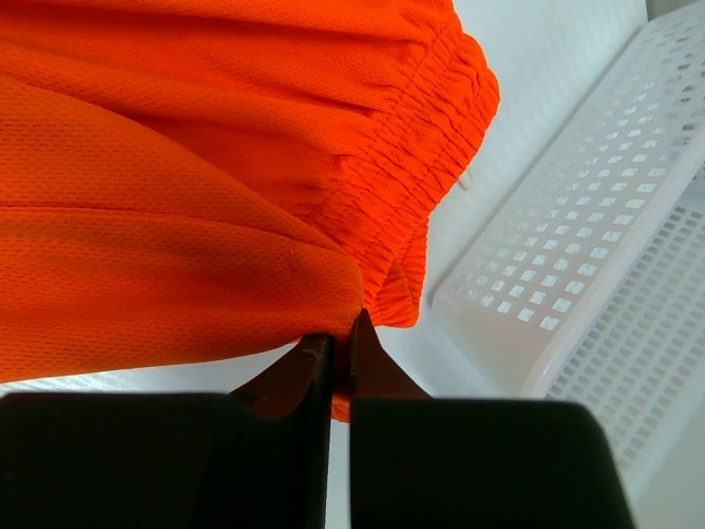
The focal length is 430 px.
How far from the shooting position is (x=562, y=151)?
274mm

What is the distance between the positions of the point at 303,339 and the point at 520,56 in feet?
0.752

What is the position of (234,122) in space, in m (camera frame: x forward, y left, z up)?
(0.139, 0.041, 0.045)

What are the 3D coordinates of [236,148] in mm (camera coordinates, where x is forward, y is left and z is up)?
(144, 42, 38)

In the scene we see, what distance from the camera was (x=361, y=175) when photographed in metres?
0.160

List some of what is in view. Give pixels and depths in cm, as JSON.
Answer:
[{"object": "waistband", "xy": [419, 143], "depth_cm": 16.4}]

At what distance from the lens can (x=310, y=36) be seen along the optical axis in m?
0.147

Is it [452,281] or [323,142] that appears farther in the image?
[452,281]

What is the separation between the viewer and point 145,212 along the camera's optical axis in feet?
0.378

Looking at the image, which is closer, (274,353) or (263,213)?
(263,213)

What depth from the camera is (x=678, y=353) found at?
14.29 inches

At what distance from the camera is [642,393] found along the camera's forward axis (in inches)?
14.15

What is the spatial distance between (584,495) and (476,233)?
261 millimetres

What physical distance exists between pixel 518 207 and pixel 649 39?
15.3cm

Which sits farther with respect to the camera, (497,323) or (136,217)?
(497,323)

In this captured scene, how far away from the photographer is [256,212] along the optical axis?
0.126 metres

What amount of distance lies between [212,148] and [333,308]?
6.6cm

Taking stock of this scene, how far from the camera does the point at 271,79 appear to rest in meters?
0.144
